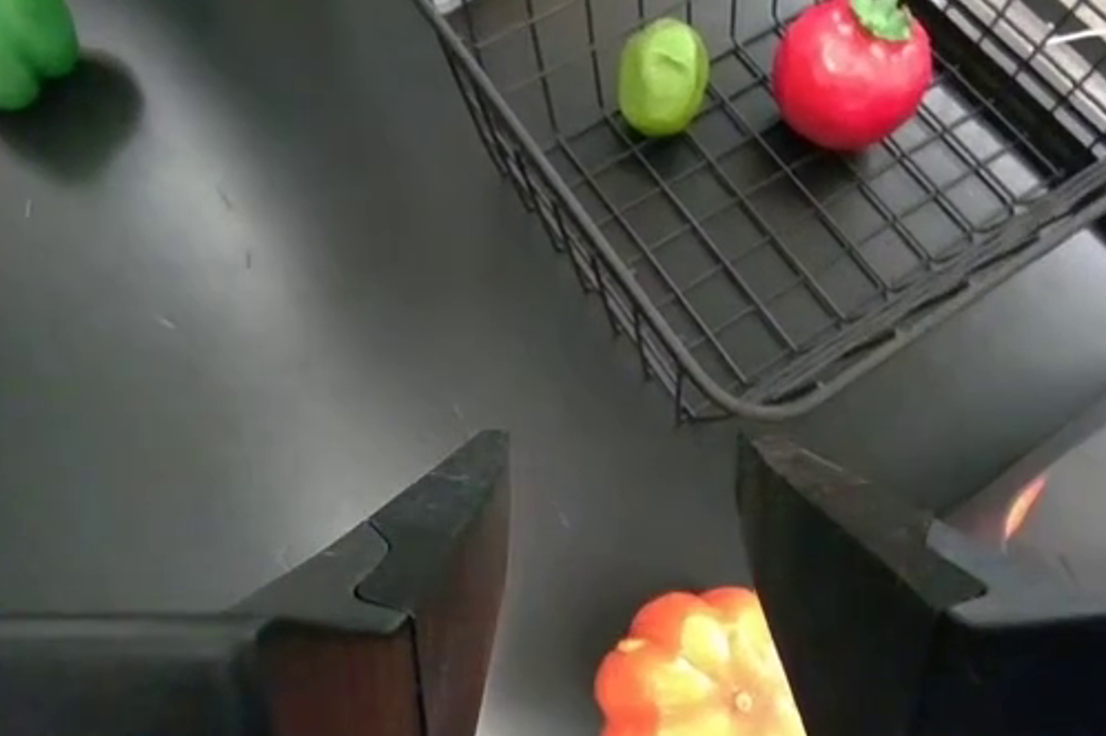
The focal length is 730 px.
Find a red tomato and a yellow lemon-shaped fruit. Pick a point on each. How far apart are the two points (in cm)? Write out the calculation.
Red tomato: at (854, 74), depth ≈ 31.4 cm
Yellow lemon-shaped fruit: at (661, 58), depth ≈ 32.7 cm
Difference across the image ≈ 8.3 cm
Depth difference = 32.7 − 31.4 = 1.3 cm
Total distance = √(difference across the image² + depth difference²) = √(8.3² + 1.3²) = 8.4 cm
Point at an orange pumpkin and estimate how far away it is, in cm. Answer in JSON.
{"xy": [692, 683], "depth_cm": 22.7}
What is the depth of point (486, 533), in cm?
8.7
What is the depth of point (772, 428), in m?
0.321
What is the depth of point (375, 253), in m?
0.352
